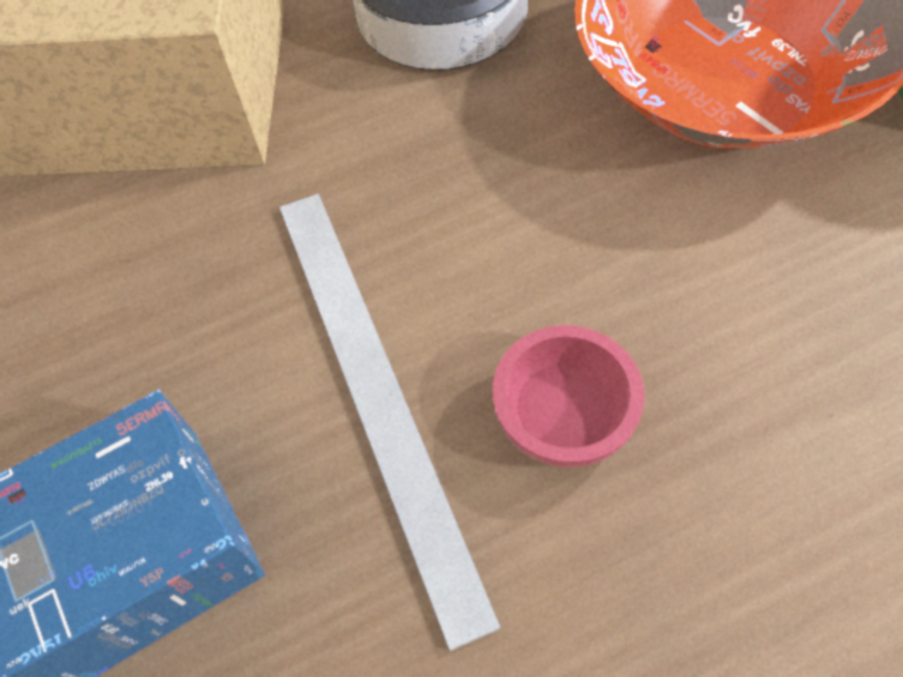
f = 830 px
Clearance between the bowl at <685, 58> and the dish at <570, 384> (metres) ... 0.088 m
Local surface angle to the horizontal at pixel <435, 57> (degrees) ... 90°
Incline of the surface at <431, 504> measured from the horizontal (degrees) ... 0°
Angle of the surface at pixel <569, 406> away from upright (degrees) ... 90°
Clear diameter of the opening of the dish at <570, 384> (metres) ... 0.043 m
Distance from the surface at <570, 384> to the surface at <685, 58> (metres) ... 0.177 m
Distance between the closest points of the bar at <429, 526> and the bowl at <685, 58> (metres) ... 0.126 m
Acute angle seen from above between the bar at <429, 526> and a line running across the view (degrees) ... 68°
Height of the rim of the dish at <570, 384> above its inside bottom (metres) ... 0.014 m
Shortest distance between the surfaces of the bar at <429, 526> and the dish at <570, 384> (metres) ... 0.028 m
